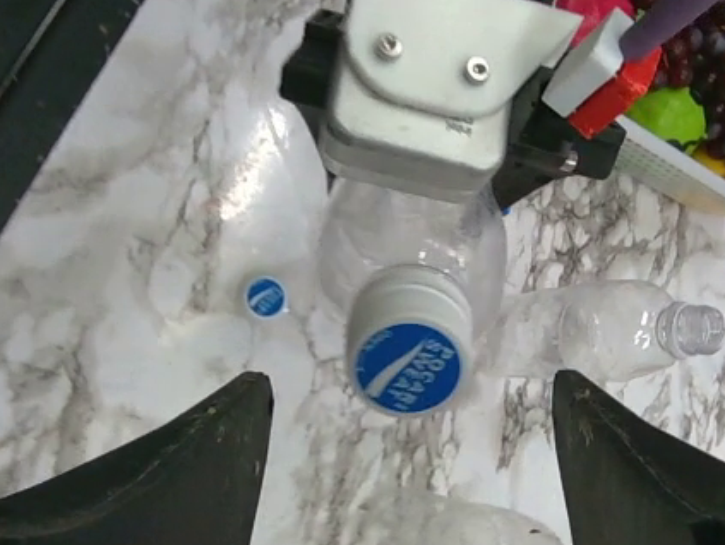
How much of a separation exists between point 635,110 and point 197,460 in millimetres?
537

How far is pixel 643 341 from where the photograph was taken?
1.203 feet

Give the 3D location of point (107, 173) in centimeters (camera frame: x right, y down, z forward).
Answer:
(-15.2, -5.9, 42.5)

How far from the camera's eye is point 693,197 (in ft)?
1.981

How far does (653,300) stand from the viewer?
0.372 metres

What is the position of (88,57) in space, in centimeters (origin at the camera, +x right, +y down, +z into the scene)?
(-16.5, -13.0, 43.1)

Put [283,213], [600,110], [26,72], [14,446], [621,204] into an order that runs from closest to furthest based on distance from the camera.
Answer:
[600,110], [14,446], [26,72], [283,213], [621,204]

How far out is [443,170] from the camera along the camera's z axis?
0.504 ft

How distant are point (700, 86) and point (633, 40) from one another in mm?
497

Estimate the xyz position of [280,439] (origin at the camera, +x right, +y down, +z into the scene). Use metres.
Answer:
(-0.054, 0.111, 0.449)

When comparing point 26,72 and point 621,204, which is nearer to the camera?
point 26,72

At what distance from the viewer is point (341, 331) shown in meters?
0.477

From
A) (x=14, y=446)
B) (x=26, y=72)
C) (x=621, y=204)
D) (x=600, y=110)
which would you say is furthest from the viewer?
(x=621, y=204)

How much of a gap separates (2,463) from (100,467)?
33.5 centimetres

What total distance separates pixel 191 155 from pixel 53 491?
38.0cm

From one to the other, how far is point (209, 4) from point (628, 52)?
1.285ft

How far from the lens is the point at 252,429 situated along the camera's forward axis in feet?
0.444

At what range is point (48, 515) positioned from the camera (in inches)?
3.10

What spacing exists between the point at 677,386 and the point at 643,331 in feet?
1.001

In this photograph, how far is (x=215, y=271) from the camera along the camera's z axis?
0.445 m

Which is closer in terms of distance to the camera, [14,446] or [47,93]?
[14,446]

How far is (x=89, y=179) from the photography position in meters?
0.420

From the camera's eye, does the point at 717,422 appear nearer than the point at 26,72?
No
